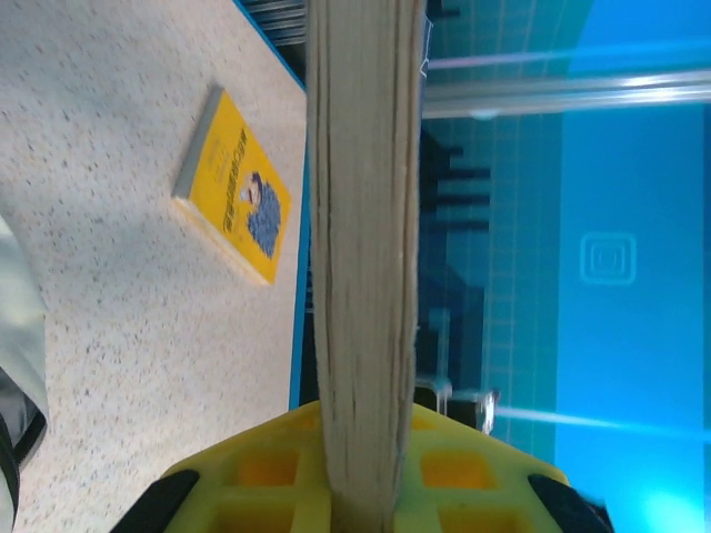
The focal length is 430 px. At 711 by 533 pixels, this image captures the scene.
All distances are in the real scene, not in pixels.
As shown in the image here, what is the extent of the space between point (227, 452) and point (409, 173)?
5.1cm

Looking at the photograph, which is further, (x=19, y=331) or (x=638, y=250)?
(x=638, y=250)

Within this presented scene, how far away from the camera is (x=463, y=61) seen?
634 millimetres

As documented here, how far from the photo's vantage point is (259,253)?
54.3 cm

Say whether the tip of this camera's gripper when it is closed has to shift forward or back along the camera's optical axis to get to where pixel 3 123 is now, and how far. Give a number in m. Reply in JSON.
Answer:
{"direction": "forward", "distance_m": 0.162}

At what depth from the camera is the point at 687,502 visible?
587 mm

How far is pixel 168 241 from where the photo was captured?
0.400 meters

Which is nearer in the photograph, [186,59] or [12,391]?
[12,391]

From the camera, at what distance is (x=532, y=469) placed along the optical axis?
0.063 m

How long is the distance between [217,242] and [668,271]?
0.620 meters

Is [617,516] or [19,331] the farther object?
[617,516]

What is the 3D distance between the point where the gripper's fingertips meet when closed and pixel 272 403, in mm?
574

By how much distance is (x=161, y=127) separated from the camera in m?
0.386

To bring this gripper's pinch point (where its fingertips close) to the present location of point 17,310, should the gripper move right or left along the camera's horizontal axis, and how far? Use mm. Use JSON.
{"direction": "left", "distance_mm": 189}

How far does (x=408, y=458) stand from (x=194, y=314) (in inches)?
16.35

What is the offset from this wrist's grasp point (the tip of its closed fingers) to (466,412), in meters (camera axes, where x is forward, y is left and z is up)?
(0.144, -0.060, -0.047)

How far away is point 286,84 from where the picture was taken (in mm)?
638

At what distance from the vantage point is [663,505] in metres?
0.596

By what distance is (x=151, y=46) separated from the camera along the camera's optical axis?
37.1 cm

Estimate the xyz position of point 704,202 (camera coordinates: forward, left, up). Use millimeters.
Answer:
(612, -500, 91)

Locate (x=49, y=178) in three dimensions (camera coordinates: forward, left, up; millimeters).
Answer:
(284, 203, 58)

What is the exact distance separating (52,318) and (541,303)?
0.619 meters

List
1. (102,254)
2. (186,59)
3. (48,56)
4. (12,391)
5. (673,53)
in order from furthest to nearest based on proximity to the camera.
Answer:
(673,53) > (186,59) > (102,254) > (48,56) > (12,391)

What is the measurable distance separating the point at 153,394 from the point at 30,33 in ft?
0.946

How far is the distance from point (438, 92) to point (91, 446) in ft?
2.178

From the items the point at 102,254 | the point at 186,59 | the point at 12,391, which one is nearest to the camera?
the point at 12,391

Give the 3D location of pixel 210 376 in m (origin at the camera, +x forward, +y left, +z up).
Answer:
(0.473, 0.159, -0.122)
